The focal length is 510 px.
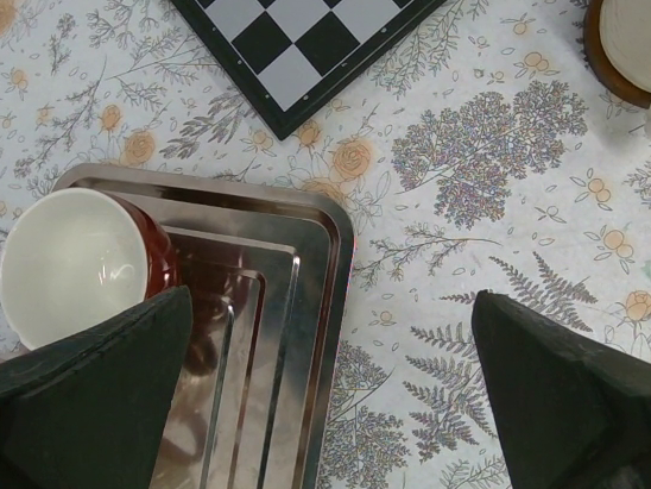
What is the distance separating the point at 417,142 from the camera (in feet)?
1.18

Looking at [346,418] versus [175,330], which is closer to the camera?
[175,330]

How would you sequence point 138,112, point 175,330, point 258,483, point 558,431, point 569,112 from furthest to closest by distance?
point 138,112 > point 258,483 > point 569,112 > point 175,330 > point 558,431

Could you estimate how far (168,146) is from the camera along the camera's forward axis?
412mm

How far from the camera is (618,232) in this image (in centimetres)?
32.3

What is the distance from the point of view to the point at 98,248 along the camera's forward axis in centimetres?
38.5

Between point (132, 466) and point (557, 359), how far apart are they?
0.297 ft

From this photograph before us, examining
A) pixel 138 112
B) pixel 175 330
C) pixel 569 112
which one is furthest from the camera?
pixel 138 112

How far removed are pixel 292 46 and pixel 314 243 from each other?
0.14 m

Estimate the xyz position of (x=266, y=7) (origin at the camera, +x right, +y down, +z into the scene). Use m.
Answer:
(-0.043, -0.175, 0.376)

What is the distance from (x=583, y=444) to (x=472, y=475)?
0.28m

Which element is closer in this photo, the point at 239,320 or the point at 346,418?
the point at 346,418

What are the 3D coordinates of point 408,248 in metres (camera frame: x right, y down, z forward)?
(0.058, 0.002, 0.356)

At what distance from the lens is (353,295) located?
36.3 cm

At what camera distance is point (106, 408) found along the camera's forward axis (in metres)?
0.10

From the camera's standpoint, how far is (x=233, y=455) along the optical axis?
376 millimetres

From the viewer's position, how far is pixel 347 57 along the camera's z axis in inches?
14.03

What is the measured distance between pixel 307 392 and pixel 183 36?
0.30m

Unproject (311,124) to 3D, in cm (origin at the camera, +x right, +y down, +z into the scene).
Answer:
(-1.0, -9.0, 38.2)

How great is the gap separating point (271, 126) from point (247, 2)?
99 mm

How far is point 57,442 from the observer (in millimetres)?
82

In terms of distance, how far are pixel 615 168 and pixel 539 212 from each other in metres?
0.06

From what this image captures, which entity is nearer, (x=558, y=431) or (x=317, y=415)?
(x=558, y=431)
